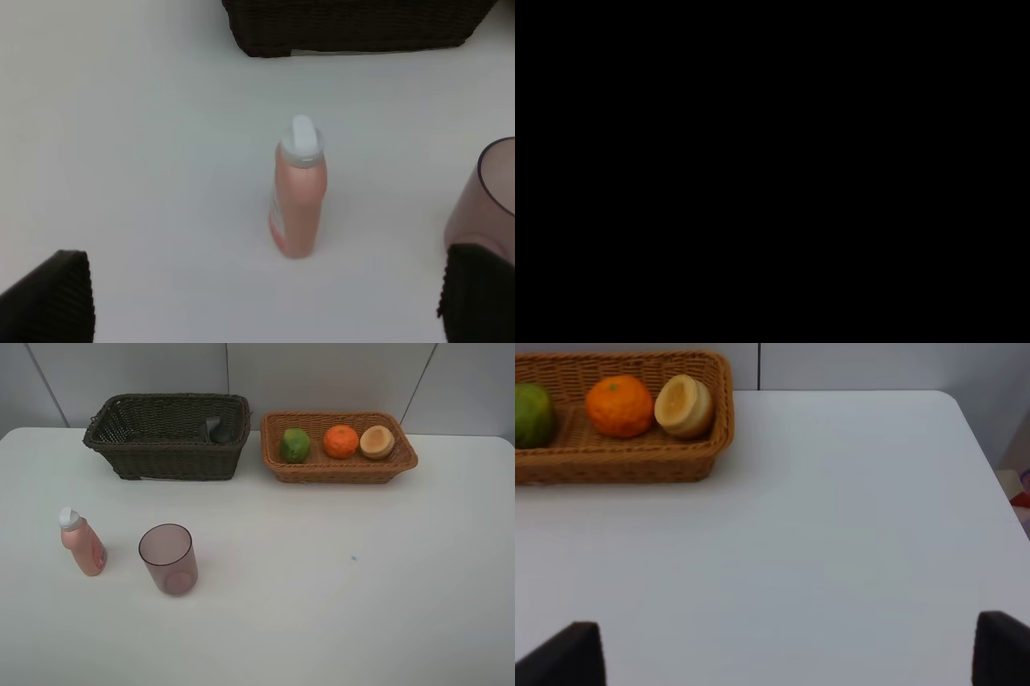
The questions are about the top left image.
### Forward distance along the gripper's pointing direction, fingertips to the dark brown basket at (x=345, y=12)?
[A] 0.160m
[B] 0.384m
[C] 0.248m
B

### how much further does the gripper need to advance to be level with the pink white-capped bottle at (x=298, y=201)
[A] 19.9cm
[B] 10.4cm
A

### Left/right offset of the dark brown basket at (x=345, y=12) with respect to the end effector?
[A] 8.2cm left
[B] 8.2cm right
B

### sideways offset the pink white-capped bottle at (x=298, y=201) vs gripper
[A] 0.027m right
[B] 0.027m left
A

